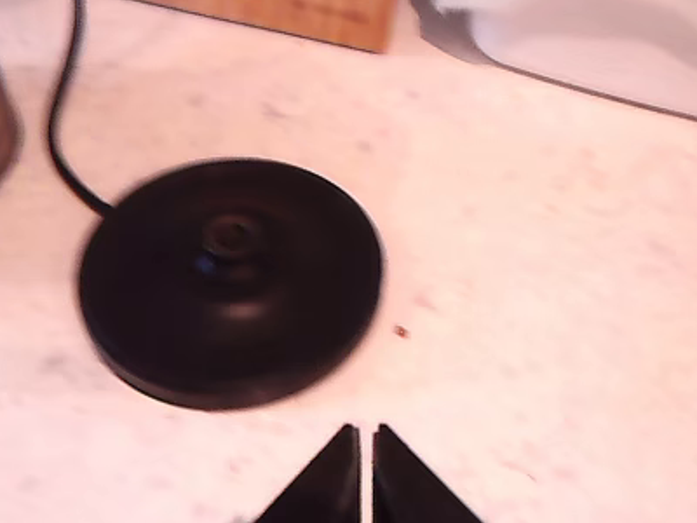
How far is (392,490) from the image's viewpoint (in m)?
0.103

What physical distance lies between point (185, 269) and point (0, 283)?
9.7 centimetres

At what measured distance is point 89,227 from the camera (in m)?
0.434

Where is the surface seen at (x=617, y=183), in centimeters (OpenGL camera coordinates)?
(16.5, 4.8, -48.8)

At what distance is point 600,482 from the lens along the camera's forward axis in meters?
0.356

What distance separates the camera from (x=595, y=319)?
16.39 inches

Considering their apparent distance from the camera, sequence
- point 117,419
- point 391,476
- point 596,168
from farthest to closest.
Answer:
point 596,168 > point 117,419 > point 391,476

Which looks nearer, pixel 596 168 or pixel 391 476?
pixel 391 476

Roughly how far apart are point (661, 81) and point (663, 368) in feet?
0.689

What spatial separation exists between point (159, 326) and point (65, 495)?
84 millimetres

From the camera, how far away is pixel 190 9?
573 mm

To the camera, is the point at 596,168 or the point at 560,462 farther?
the point at 596,168

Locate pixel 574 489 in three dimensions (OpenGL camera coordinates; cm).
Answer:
(10.1, -10.2, -35.3)

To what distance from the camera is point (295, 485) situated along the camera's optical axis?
0.106 metres

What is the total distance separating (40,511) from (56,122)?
25.2cm

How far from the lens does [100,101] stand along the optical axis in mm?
504

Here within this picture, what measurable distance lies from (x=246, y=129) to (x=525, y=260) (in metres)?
0.190

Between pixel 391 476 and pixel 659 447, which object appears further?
pixel 659 447

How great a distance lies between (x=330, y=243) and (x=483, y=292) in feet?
0.284

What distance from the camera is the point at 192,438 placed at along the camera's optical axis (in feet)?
1.170

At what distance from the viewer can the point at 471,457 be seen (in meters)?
0.360

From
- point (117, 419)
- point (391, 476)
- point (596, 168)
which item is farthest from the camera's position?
point (596, 168)

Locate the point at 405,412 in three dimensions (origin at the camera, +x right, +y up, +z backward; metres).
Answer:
(0.027, -0.071, -0.373)
